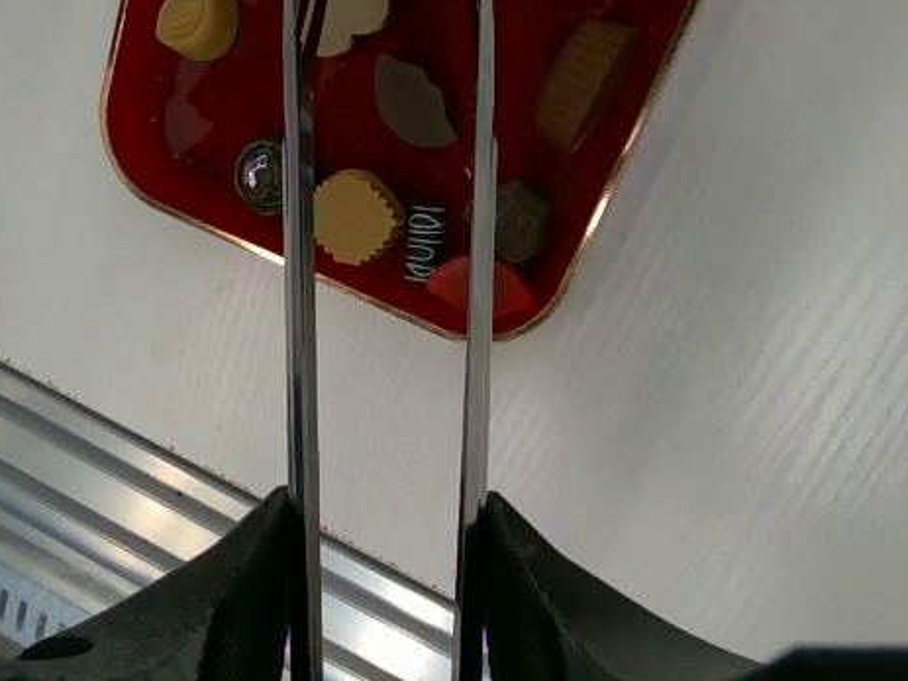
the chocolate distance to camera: 9 in
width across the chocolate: 1 in
